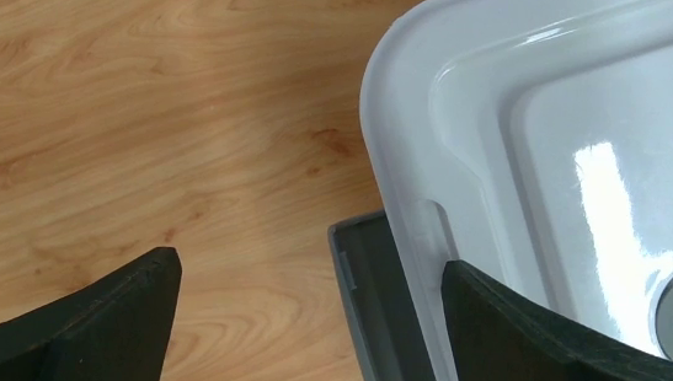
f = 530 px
Operator: For this image, determine the depth of the surface at (588,145). Give it in centimetres. Just the number.
Robot: 14.6
Operator: Can you tell me which is farther away, the surface at (423,282) or the surface at (23,289)?
Robot: surface at (23,289)
Operator: How far off is the surface at (395,329) from whoever took this picture? Give it in centimetres. Just the number.
Robot: 17.3
Operator: What is the distance between the camera and the surface at (9,78)? Give it in centimetres. Just the number.
Robot: 31.9
Operator: Estimate how far from the lens the surface at (303,215) is. Give it in centimetres. Just the number.
Robot: 30.9
Operator: What distance is the surface at (283,224) from the camera at? Give it in centimetres. Just the number.
Robot: 31.0
Operator: Kindly provide the distance between the surface at (23,289) and the surface at (588,145). Give it in centimetres. Just the number.
Robot: 33.2
